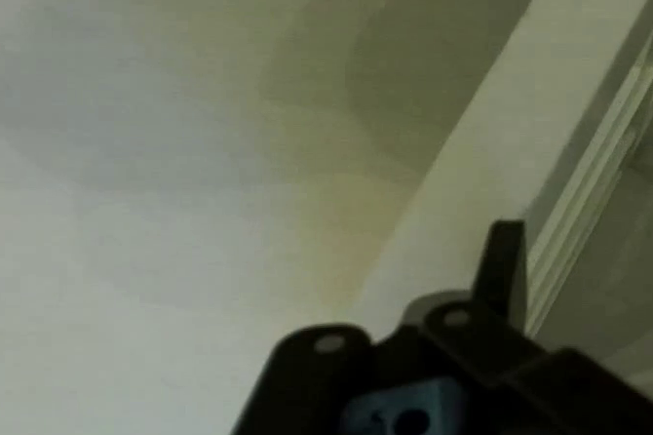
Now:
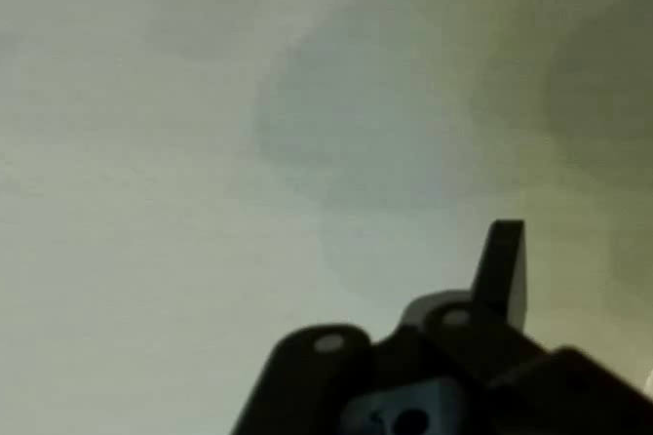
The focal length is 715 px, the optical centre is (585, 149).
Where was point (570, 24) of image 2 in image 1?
[379, 1]
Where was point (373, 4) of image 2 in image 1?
out of view
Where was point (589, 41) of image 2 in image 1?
[399, 20]
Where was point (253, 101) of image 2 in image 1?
out of view
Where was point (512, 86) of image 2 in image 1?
[312, 62]
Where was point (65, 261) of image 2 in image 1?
out of view
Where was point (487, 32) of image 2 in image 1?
[285, 3]
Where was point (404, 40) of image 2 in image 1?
[185, 5]
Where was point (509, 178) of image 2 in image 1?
[306, 162]
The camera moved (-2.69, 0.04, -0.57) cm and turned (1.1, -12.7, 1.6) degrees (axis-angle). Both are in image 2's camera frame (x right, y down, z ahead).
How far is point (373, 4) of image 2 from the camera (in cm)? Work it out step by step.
Match in image 1: out of view, so can't triangulate
Estimated depth: about 59.0 cm
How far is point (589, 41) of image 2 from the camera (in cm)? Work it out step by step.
Match in image 1: (399, 20)
Lens distortion: small
Without the rotation = (399, 20) rotated by (-1.1, 12.7, -1.6) degrees = (559, 41)
Shift in x = 559 - 589 = -30 px
Pixels from centre = 559 - 585 = -26 px
Depth = (focal length * move right - pixels from centre * move ahead) / shift = (715 * (-2.69) - (-26) * (-0.57)) / (-30) = (-1923.35 - 14.82) / (-30) = -1938.17 / (-30) = 64.6 cm
